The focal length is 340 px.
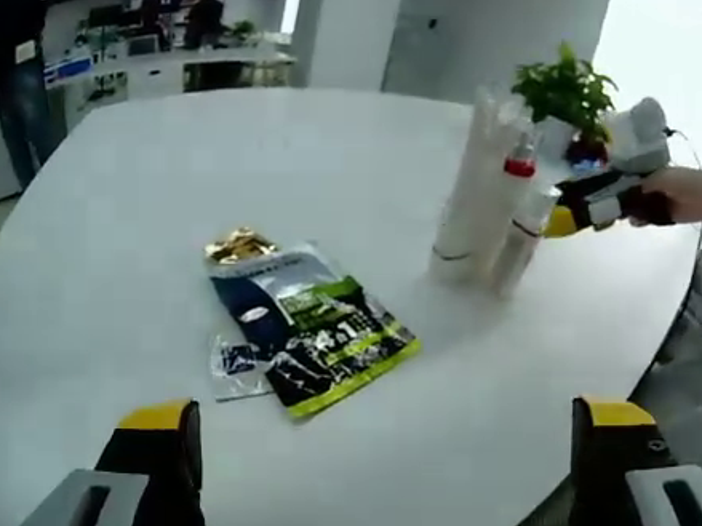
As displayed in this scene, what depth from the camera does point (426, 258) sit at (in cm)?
35.7

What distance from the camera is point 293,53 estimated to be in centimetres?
253.6

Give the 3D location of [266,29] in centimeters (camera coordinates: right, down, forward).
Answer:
(-137.7, -355.5, 418.9)

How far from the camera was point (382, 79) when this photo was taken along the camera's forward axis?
117.22 inches

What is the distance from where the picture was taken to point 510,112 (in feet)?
0.768

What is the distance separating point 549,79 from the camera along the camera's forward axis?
808 mm

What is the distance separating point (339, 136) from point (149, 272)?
479mm

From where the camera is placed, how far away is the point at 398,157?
0.598 meters

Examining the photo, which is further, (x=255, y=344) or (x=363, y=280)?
(x=363, y=280)

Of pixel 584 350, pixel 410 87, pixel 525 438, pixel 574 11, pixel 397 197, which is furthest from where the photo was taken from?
pixel 410 87

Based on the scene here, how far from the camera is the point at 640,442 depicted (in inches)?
2.29

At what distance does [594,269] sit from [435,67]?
2.986 m

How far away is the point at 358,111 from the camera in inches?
34.01

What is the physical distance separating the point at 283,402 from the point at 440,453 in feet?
0.350

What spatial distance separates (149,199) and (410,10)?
3452 millimetres

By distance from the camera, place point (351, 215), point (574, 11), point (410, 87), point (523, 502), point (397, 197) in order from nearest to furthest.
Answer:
1. point (523, 502)
2. point (351, 215)
3. point (397, 197)
4. point (574, 11)
5. point (410, 87)

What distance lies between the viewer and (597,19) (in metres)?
1.436

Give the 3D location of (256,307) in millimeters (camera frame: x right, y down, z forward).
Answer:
(-75, 35, 262)

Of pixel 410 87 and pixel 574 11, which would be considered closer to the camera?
pixel 574 11

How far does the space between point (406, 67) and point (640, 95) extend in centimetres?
221.9

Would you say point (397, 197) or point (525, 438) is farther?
point (397, 197)

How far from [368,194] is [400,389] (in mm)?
292

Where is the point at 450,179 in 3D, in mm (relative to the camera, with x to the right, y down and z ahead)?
(169, -143, 552)
